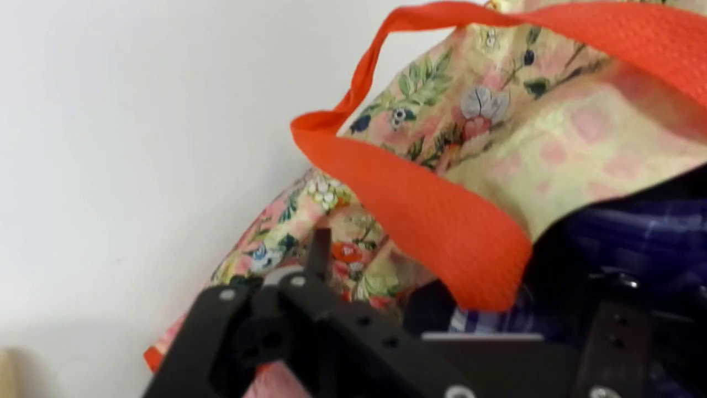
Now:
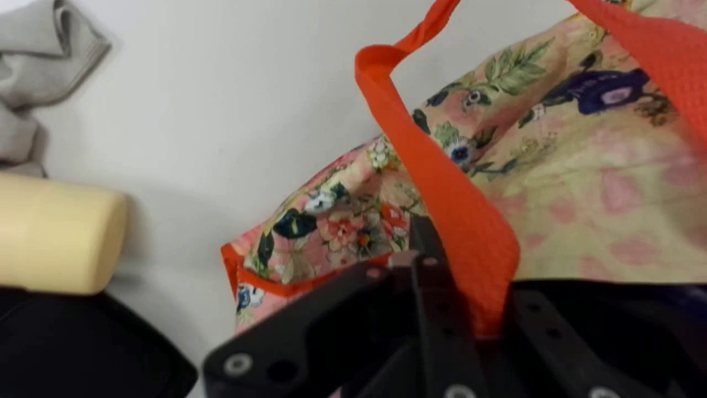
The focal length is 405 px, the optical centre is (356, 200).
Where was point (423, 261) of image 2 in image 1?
on the gripper
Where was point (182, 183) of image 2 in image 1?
[79, 313]
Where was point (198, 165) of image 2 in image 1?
[93, 287]
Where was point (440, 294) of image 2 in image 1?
on the gripper
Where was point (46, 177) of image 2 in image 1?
out of view
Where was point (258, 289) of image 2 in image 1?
hidden
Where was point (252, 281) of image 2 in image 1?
hidden
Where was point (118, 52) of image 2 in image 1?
out of view
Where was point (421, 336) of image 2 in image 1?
on the gripper
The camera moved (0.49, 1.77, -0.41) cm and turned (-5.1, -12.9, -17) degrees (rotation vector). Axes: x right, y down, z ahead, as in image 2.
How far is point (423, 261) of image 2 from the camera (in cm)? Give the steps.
Match in image 1: it moves with the camera, so can't triangulate
Estimated depth ≈ 12.7 cm
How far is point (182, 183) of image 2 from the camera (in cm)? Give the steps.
Match in image 1: (79, 313)
Lens distortion: small
Without the rotation = (79, 313) rotated by (5.1, 12.9, 17) degrees = (186, 203)
Parallax in y = 203 − 183 = 20 px
Pixels from centre = 203 − 200 = 3 px
Depth = (focal length × move down − pixels from centre × move ahead) ÷ parallax = (405 × 1.77 − 3 × (-0.41)) ÷ 20 = (716.85 − (-1.23)) ÷ 20 = 718.08 ÷ 20 = 35.9 cm
